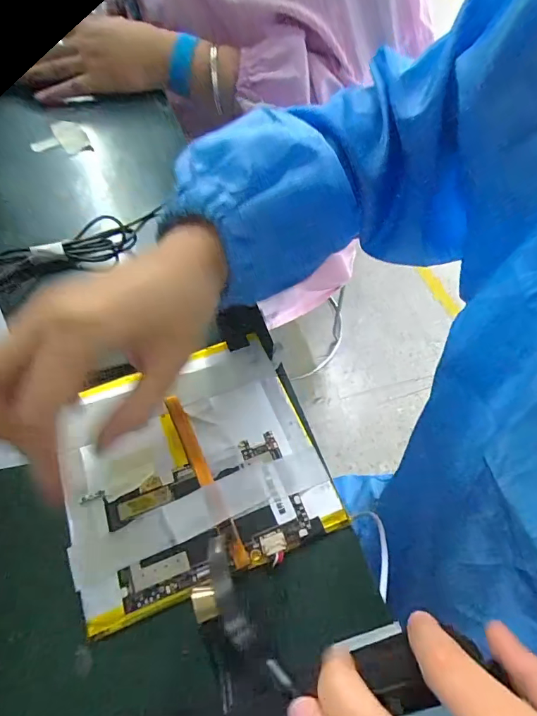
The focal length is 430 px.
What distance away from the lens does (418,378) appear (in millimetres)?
1081

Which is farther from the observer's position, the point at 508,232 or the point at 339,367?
the point at 339,367

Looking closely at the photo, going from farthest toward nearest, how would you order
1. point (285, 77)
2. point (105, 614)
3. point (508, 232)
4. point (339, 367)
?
point (339, 367) > point (285, 77) > point (508, 232) > point (105, 614)

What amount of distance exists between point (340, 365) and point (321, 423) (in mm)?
199

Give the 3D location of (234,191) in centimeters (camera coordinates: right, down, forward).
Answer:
(-1.6, -8.0, 20.8)

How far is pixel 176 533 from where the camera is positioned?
207 mm

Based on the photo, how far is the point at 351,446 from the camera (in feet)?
3.272

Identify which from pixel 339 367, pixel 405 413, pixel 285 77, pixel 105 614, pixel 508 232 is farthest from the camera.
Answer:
pixel 339 367

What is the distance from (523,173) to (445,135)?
0.184ft

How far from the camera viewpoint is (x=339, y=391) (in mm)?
1094

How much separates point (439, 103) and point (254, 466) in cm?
23.2

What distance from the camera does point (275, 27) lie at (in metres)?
0.410

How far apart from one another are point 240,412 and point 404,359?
95.0 centimetres

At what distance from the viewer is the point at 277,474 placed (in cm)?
22.3

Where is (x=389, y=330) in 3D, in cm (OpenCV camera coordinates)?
(33.5, -7.7, 120.3)

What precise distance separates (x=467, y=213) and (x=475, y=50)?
0.305 feet

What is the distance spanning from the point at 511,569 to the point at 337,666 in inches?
5.66

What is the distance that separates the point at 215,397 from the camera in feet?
0.825

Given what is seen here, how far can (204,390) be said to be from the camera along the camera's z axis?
25.3 centimetres

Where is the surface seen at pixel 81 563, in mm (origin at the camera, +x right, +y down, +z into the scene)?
(-88, 96, 203)

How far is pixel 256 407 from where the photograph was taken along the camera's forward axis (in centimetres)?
24.8

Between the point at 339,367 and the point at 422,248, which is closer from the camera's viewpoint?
the point at 422,248

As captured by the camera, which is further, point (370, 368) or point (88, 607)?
point (370, 368)
